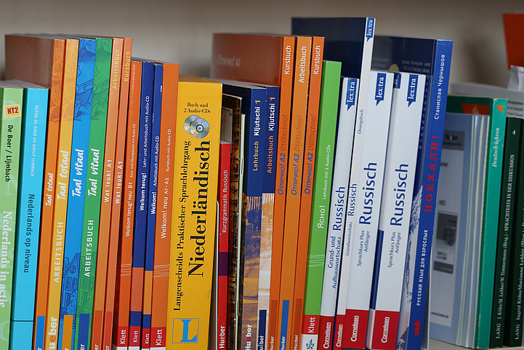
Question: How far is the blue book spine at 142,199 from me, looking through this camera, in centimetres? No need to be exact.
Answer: Around 88 centimetres.

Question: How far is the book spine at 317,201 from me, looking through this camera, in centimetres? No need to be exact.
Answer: Around 93 centimetres.

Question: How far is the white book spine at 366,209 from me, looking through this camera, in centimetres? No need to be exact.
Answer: Around 95 centimetres.

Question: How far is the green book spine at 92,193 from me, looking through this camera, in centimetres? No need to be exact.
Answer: Around 86 centimetres.

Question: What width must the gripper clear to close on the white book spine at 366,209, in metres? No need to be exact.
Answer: Around 0.02 metres.

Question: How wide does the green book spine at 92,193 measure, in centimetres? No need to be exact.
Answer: Around 1 centimetre.

